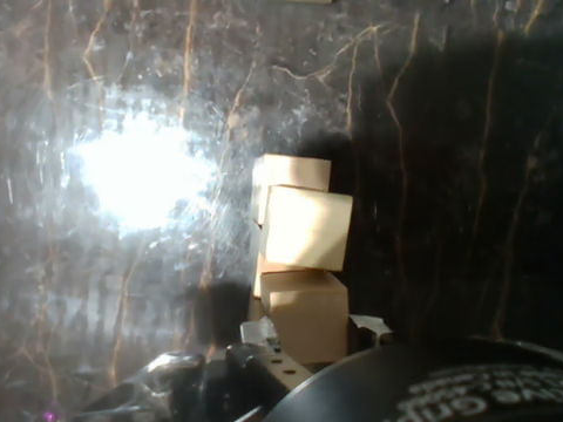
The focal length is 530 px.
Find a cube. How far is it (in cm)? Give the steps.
Location: (309, 215)
Endpoints: (265, 222), (348, 234)
Size in the image = √((348 - 265)² + (234 - 222)²) = 84 px
Real size ≈ 3.1 cm
Depth = focal length × real size / size in the image = 530 × 3.1 / 84 = 19.6 cm
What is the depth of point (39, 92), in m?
0.257
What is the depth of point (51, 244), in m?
0.262
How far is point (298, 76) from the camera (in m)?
0.256
